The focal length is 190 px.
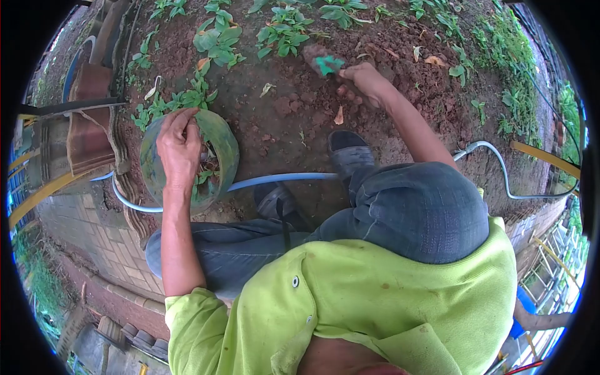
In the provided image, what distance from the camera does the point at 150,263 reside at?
0.257 meters

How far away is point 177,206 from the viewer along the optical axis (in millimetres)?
237

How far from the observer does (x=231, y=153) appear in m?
0.379

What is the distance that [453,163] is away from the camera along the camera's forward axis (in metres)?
0.253

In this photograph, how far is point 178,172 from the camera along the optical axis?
0.232m

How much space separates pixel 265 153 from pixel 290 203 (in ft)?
0.474

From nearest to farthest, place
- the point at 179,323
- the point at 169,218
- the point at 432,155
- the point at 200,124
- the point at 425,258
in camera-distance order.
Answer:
1. the point at 425,258
2. the point at 179,323
3. the point at 169,218
4. the point at 432,155
5. the point at 200,124

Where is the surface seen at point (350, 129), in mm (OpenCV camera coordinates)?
(120, -161, 457)

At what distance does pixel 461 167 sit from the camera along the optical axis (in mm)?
509

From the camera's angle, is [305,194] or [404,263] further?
[305,194]

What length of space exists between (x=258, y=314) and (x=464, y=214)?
0.748 ft

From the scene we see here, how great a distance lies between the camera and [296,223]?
50.6 cm

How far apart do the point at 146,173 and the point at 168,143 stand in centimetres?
23.9

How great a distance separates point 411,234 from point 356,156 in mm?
354

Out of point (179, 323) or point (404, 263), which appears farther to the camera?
point (179, 323)

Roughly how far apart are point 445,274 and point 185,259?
318 millimetres

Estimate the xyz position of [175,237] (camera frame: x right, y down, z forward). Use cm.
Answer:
(-19.0, 6.8, 23.6)

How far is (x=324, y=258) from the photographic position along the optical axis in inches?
7.54

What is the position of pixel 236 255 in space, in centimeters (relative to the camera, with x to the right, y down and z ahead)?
(-12.2, 11.4, 32.5)

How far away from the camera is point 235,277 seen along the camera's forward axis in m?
0.321

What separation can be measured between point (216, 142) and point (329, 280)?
0.984 feet

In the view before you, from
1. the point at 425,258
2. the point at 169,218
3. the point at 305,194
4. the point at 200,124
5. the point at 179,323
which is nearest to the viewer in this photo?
the point at 425,258

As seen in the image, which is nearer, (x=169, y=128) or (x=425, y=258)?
(x=425, y=258)
